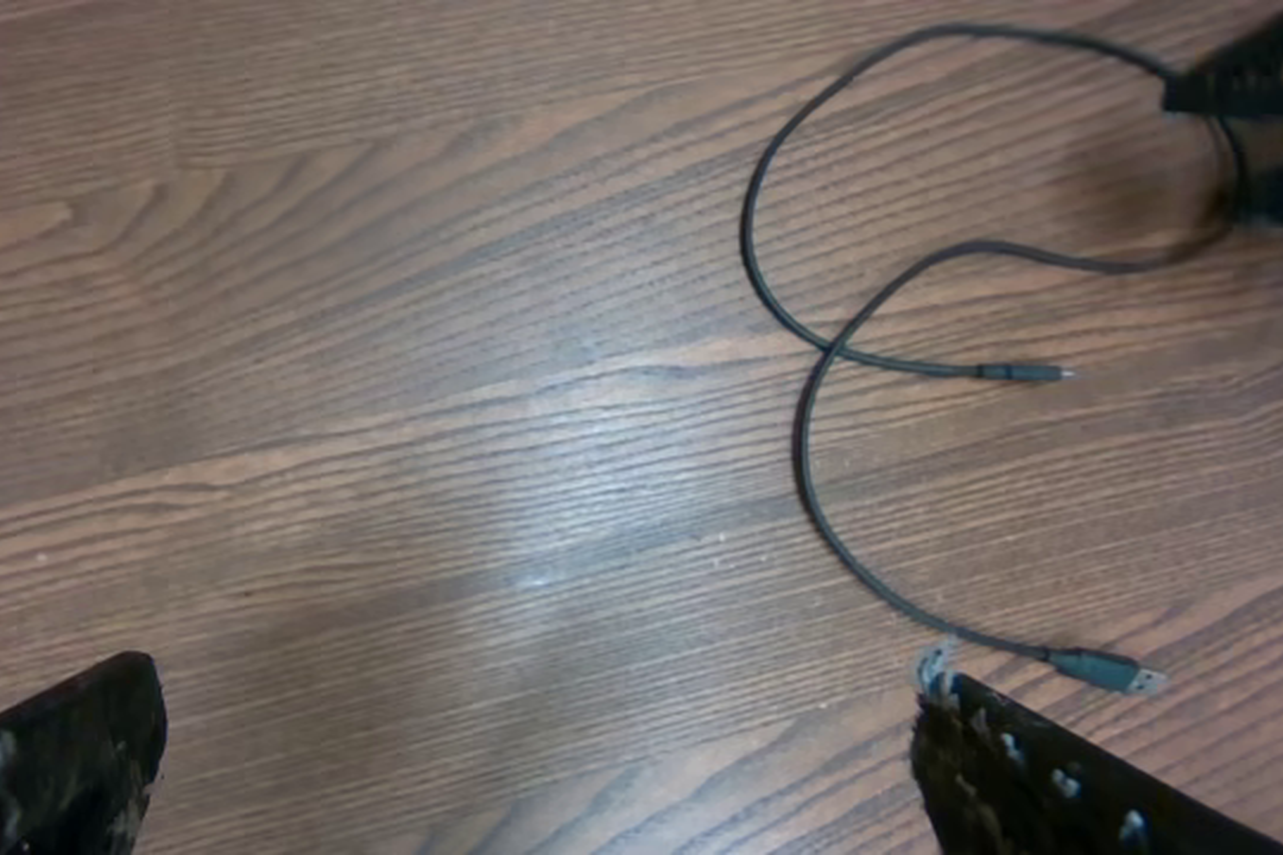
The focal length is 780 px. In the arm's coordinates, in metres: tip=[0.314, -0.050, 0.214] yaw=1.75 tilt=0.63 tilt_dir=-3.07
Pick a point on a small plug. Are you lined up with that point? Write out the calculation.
Small plug: at (1110, 673)
Going straight down, the gripper lands at: (504, 605)
Gap right in the image ≈ 0.256 m
Gap up in the image ≈ -0.028 m
Image right, in the arm's axes = (cos(yaw), sin(yaw)) = (cos(1.75), sin(1.75)) = (-0.178, 0.984)
Image up, in the arm's axes = (-sin(yaw), cos(yaw)) = (-0.984, -0.178)
Move = gap right × image right + gap up × image up = 0.256 × (-0.178, 0.984) + (-0.028) × (-0.984, -0.178) = (-0.018, 0.257) m
Goal = tip + move = (0.314, -0.050) + (-0.018, 0.257) = (0.296, 0.207) m
Length of the move = √((-0.018)² + 0.257²) = 0.258 m
Lined up (within 0.02 m)? 0.258 ≥ 0.02, so no
